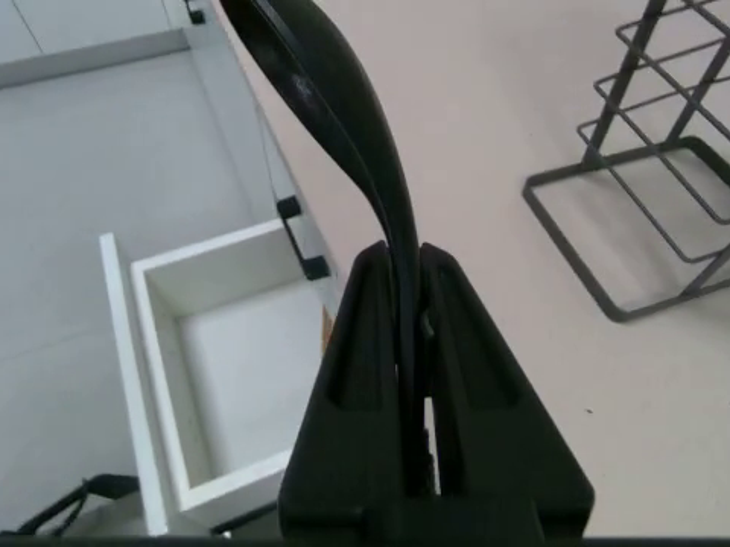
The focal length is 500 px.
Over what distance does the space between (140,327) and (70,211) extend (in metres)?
0.927

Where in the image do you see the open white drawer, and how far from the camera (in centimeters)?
[131, 365], 52.5 centimeters

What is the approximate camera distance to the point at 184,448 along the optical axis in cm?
53.9

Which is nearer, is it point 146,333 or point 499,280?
point 499,280

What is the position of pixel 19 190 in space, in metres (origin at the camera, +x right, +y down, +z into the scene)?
(-0.970, -0.233, 1.380)

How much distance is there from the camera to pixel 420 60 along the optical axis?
0.393 metres

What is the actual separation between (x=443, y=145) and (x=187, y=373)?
0.521 m

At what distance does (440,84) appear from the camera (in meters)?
0.377

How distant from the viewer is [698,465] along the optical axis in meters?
0.230

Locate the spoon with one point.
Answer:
(330, 90)

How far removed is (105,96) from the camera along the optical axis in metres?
1.508

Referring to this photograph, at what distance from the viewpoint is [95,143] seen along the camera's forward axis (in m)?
1.416

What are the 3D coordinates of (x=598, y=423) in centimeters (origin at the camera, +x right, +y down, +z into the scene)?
(11.6, 7.4, 24.1)

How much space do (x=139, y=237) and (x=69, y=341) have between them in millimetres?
290

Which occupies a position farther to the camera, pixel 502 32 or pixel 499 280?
pixel 502 32

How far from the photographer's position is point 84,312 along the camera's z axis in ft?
3.848

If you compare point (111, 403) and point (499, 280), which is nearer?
point (499, 280)

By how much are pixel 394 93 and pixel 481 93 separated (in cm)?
6.6

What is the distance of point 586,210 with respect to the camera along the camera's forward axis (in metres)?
0.307
